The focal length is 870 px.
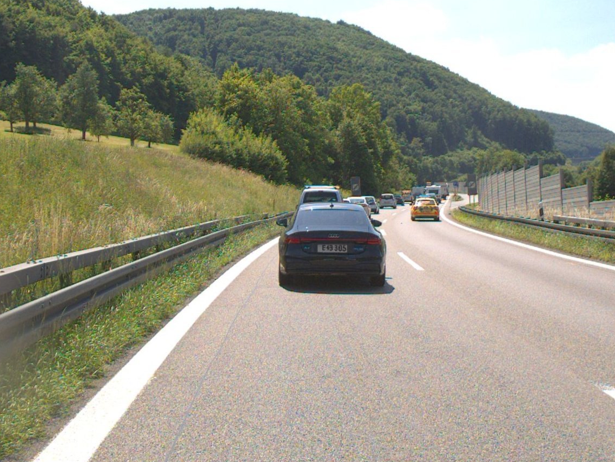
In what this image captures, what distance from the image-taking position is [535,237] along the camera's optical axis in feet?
101

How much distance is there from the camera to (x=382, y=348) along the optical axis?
29.8 ft

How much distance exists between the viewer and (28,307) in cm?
744

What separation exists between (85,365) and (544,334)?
551 cm

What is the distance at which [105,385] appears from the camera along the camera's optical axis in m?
7.11

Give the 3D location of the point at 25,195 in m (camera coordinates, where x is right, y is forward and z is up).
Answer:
(-7.09, 21.76, 0.84)

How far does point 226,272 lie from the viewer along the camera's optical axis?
17808mm

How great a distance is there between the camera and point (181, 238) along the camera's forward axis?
16575 mm

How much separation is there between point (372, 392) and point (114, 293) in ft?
12.2

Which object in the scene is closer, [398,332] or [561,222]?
[398,332]

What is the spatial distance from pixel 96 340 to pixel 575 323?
20.8 ft

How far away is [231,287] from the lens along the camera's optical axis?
49.2 feet

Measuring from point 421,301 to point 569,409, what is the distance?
651 centimetres

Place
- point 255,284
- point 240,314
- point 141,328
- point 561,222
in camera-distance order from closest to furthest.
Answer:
point 141,328, point 240,314, point 255,284, point 561,222

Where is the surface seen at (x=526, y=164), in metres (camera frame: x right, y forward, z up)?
(11.22, 44.88, 3.26)

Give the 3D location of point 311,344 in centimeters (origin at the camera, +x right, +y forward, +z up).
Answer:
(4, 922, -113)

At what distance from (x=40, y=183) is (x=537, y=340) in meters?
18.8

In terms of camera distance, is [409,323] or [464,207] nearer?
[409,323]

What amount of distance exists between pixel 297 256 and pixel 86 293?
6.35m

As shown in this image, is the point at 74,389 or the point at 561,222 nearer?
the point at 74,389

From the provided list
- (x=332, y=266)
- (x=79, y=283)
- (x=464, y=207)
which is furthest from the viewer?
(x=464, y=207)

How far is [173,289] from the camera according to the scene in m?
11.5

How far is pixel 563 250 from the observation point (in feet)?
86.3
